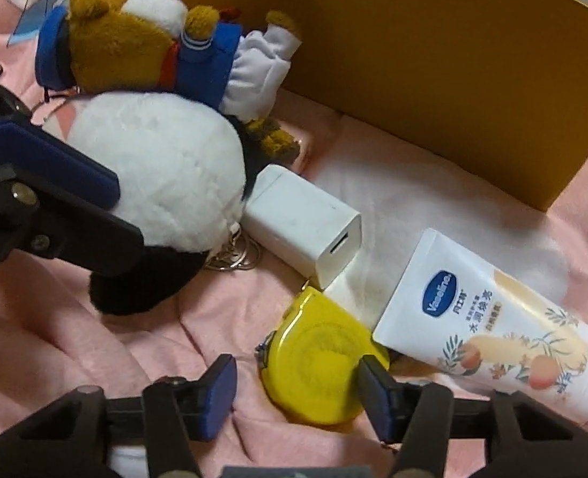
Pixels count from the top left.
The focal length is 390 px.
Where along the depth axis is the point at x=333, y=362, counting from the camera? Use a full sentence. The distance between the lens and the point at x=333, y=362 is 159 mm.
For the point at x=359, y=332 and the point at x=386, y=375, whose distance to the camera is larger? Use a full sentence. Of the pair the point at x=359, y=332 and the point at x=386, y=375, the one farther out is the point at x=359, y=332.
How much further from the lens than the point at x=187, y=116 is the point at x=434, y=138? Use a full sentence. With the point at x=187, y=116 set to zero depth, the point at x=434, y=138 sits at 39 mm.
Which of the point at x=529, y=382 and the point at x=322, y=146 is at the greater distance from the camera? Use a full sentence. For the point at x=529, y=382 versus the point at x=322, y=146, the deeper object is the point at x=322, y=146.
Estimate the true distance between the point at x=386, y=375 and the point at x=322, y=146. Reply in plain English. Straight-line distance, the point at x=386, y=375 to the point at x=322, y=146: 139 mm.
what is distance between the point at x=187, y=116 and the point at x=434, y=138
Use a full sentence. In the real scene, the point at x=187, y=116 and the point at x=434, y=138 are separated by 126 mm, point to point.
